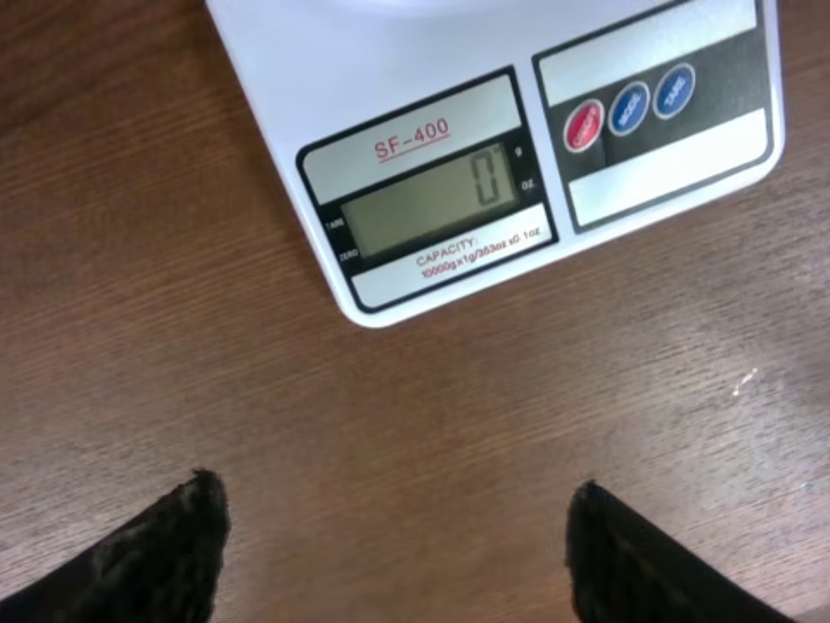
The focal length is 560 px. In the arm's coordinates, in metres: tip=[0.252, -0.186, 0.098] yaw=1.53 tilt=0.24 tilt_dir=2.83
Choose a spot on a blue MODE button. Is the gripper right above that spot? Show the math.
Blue MODE button: pixel (676, 83)
Going straight down, the gripper lands at: (385, 339)
Gap right in the image ≈ 0.086 m
Gap up in the image ≈ 0.085 m
Image right, in the arm's axes = (cos(yaw), sin(yaw)) = (cos(1.53), sin(1.53)) = (0.041, 0.999)
Image up, in the arm's axes = (-sin(yaw), cos(yaw)) = (-0.999, 0.041)
Move = gap right × image right + gap up × image up = 0.086 × (0.041, 0.999) + 0.085 × (-0.999, 0.041) = (-0.081, 0.089) m
New position = tip + move = (0.252, -0.186) + (-0.081, 0.089) = (0.171, -0.097) m
Distance to move = √((-0.081)² + 0.089²) = 0.120 m
Lined up (within 0.02 m)? 0.120 ≥ 0.02, so no
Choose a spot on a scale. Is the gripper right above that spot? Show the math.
Scale: pixel (493, 130)
Going straight down, the gripper lands at: (385, 339)
Gap right in the image ≈ 0.031 m
Gap up in the image ≈ 0.069 m
Image right, in the arm's axes = (cos(yaw), sin(yaw)) = (cos(1.53), sin(1.53)) = (0.041, 0.999)
Image up, in the arm's axes = (-sin(yaw), cos(yaw)) = (-0.999, 0.041)
Move = gap right × image right + gap up × image up = 0.031 × (0.041, 0.999) + 0.069 × (-0.999, 0.041) = (-0.068, 0.034) m
New position = tip + move = (0.252, -0.186) + (-0.068, 0.034) = (0.184, -0.152) m
Distance to move = √((-0.068)² + 0.034²) = 0.076 m
Lined up (within 0.02 m)? 0.076 ≥ 0.02, so no
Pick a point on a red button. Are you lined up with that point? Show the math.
Red button: pixel (585, 120)
Going straight down, the gripper lands at: (385, 339)
Gap right in the image ≈ 0.058 m
Gap up in the image ≈ 0.073 m
Image right, in the arm's axes = (cos(yaw), sin(yaw)) = (cos(1.53), sin(1.53)) = (0.041, 0.999)
Image up, in the arm's axes = (-sin(yaw), cos(yaw)) = (-0.999, 0.041)
Move = gap right × image right + gap up × image up = 0.058 × (0.041, 0.999) + 0.073 × (-0.999, 0.041) = (-0.071, 0.061) m
New position = tip + move = (0.252, -0.186) + (-0.071, 0.061) = (0.181, -0.125) m
Distance to move = √((-0.071)² + 0.061²) = 0.094 m
Lined up (within 0.02 m)? 0.094 ≥ 0.02, so no
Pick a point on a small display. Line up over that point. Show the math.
Small display: pixel (466, 189)
Going straight down, the gripper lands at: (385, 339)
Gap right in the image ≈ 0.024 m
Gap up in the image ≈ 0.052 m
Image right, in the arm's axes = (cos(yaw), sin(yaw)) = (cos(1.53), sin(1.53)) = (0.041, 0.999)
Image up, in the arm's axes = (-sin(yaw), cos(yaw)) = (-0.999, 0.041)
Move = gap right × image right + gap up × image up = 0.024 × (0.041, 0.999) + 0.052 × (-0.999, 0.041) = (-0.051, 0.026) m
New position = tip + move = (0.252, -0.186) + (-0.051, 0.026) = (0.201, -0.160) m
Distance to move = √((-0.051)² + 0.026²) = 0.057 m
Lined up before the move (within 0.02 m)? 0.057 ≥ 0.02, so no
